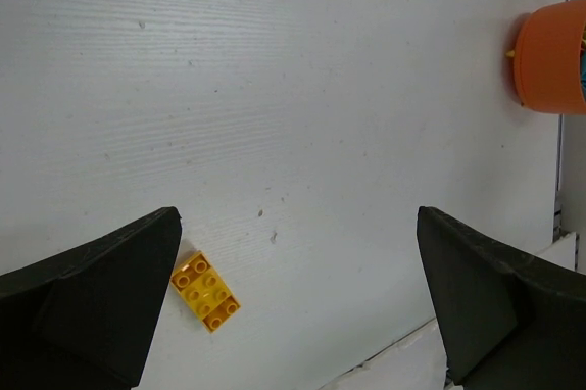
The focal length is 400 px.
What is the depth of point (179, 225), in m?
0.152
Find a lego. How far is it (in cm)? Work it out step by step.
Pixel: (202, 289)
Opposite edges: (188, 304), (221, 279)
Span in pixels = √((221 - 188)² + (304 - 279)²) = 41 px
Actual span ≈ 3.0 cm
Depth = focal length · actual span / span in pixels = 400 · 3.0 / 41 = 29.3 cm
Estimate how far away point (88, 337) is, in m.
0.091
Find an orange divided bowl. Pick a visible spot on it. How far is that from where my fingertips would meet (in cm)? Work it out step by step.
Where the fingertips would meet: pixel (295, 215), depth ≈ 14.9 cm
Orange divided bowl: pixel (549, 39), depth ≈ 48.8 cm
Forward = object depth - fingertip depth = 48.8 - 14.9 = 33.9 cm
Right of the fingertips ≈ 30.0 cm
Down from the fingertips ≈ -18.0 cm
Total distance = √(forward² + right² + down²) = √(33.9² + 30.0² + (-18.0)²) = 48.7 cm
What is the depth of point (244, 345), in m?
0.358
